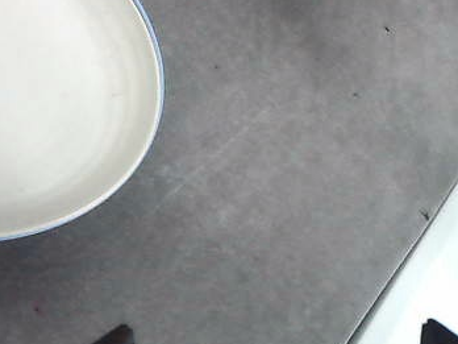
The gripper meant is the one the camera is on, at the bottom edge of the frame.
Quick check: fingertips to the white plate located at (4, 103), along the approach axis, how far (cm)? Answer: 20.2 centimeters
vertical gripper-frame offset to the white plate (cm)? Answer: Up: 0.7 centimeters
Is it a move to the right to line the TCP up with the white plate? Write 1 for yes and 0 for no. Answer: 0
